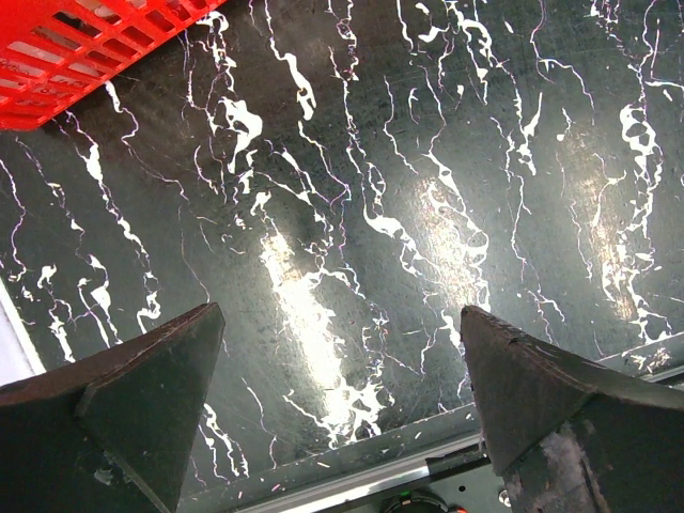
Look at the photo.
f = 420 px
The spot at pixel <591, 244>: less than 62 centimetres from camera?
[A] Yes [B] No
[A] Yes
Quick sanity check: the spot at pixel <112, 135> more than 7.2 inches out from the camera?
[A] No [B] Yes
[B] Yes
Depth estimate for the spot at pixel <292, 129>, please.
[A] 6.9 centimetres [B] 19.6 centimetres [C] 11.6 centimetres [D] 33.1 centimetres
[D] 33.1 centimetres
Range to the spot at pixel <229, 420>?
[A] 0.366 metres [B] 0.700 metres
[A] 0.366 metres
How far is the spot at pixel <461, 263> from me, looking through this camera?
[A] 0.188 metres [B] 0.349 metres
[B] 0.349 metres
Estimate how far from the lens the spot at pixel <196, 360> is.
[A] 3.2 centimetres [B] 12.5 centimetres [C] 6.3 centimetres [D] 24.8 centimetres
[B] 12.5 centimetres
